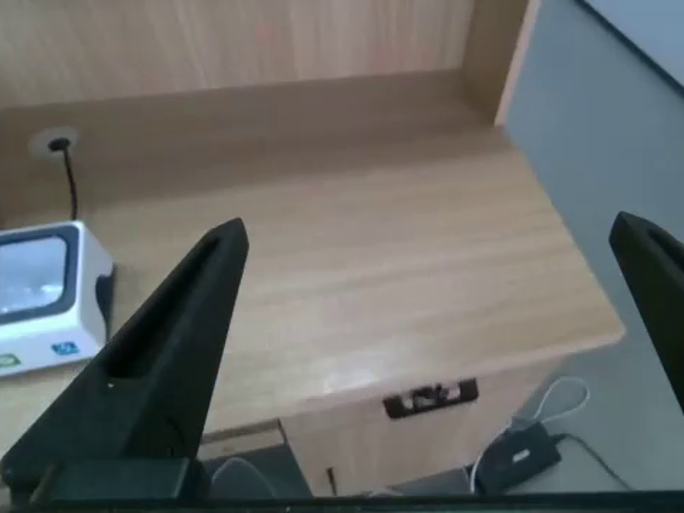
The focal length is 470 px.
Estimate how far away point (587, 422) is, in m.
1.23
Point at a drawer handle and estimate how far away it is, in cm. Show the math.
Location: (441, 396)
Edge pixels: (385, 409), (476, 387)
Size in the image = sqrt((476 - 385)^2 + (409 - 387)^2) = 94 px
Actual size: about 10.7 cm
Distance = focal length * actual size / size in the image = 470 * 10.7 / 94 = 53.5 cm
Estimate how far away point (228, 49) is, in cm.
64.3
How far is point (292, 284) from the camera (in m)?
0.48
